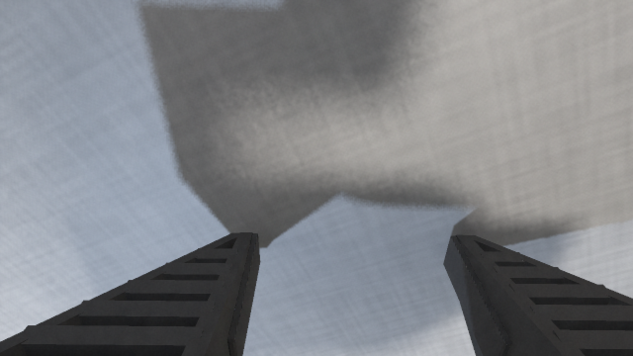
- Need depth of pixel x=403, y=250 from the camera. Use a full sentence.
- The camera sees pixel x=403, y=250 at a depth of 0.090 m.
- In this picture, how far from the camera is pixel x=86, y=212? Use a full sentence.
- In camera coordinates, pixel x=86, y=212 has a depth of 0.084 m.
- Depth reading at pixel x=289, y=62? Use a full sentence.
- The depth of pixel x=289, y=62 is 0.065 m.
